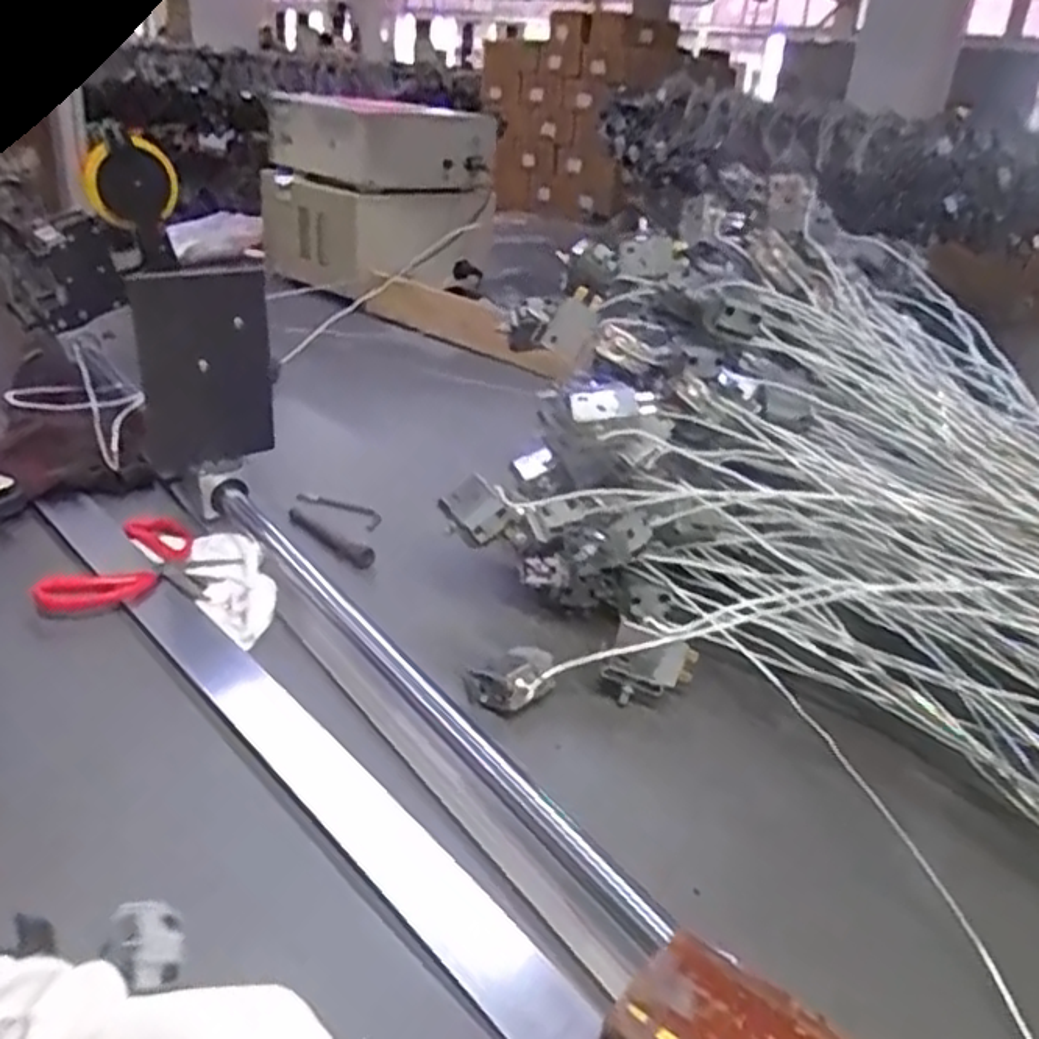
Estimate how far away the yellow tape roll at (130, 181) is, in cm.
98.1
